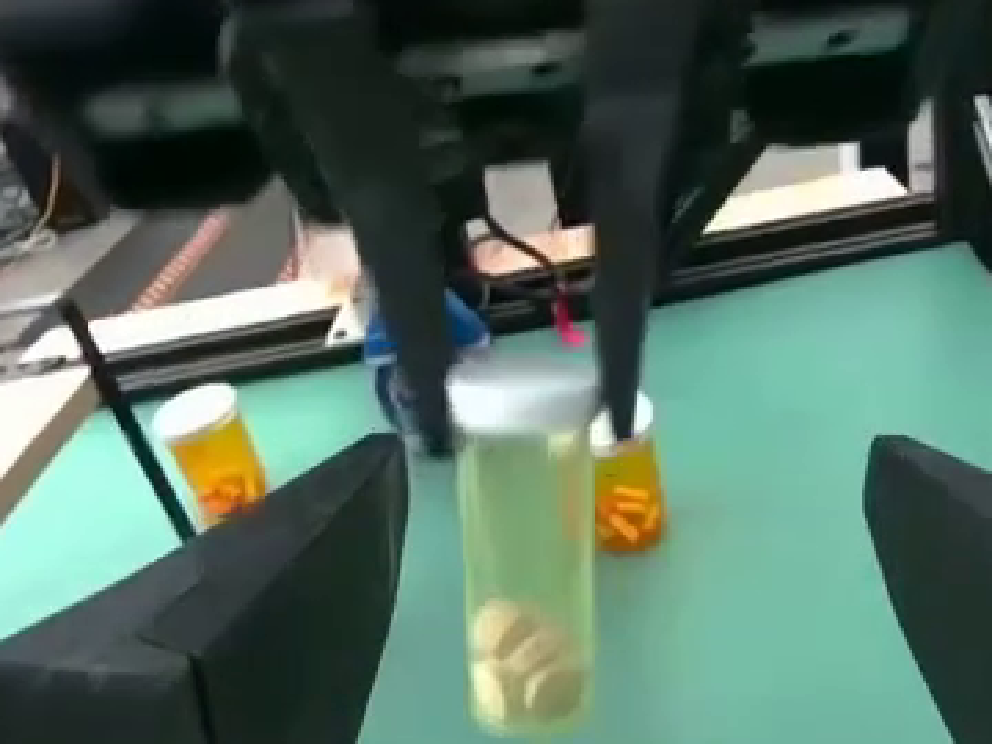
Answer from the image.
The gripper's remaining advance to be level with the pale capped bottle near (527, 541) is 1.8 centimetres.
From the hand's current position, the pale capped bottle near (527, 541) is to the left.
